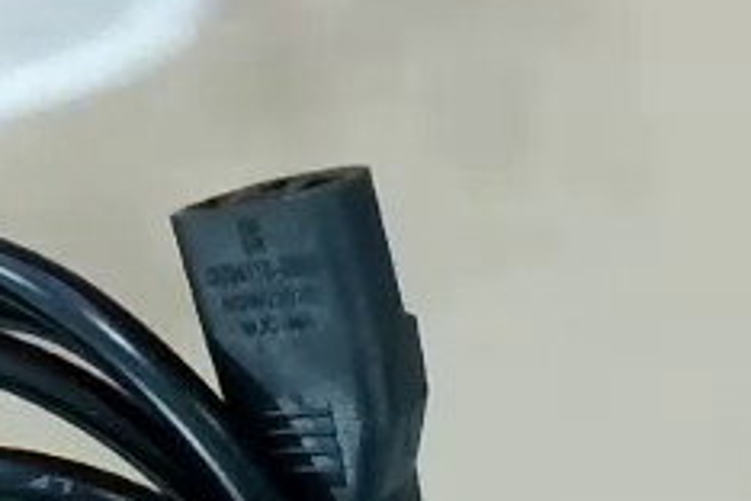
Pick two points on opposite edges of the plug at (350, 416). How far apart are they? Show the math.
Actual size ~ 2.2 cm
Edges: (254, 446), (425, 393)
Size in the image = sqrt((425 - 254)**2 + (446 - 393)**2) = 179 px
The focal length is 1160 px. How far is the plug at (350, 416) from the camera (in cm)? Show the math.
Depth = focal length * actual size / size in the image = 1160 * 2.2 / 179 = 14.3 cm
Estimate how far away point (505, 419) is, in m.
0.456
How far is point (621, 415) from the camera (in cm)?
45.1
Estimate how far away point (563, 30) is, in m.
0.417
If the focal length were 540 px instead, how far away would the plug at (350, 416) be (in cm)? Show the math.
Depth = focal length * actual size / size in the image = 540 * 2.2 / 179 = 6.6 cm
